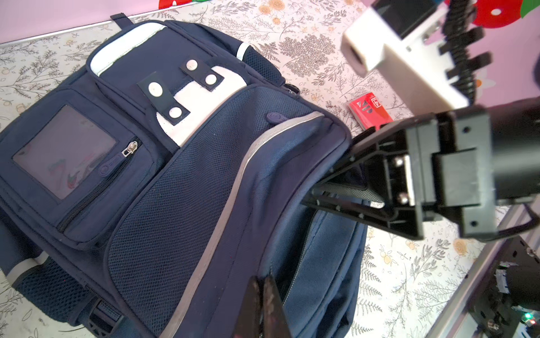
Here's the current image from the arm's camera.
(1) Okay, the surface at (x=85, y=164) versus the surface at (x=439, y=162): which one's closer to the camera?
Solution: the surface at (x=439, y=162)
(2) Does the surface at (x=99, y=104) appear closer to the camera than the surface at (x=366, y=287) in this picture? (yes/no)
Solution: yes
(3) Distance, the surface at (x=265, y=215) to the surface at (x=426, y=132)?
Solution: 9.9cm
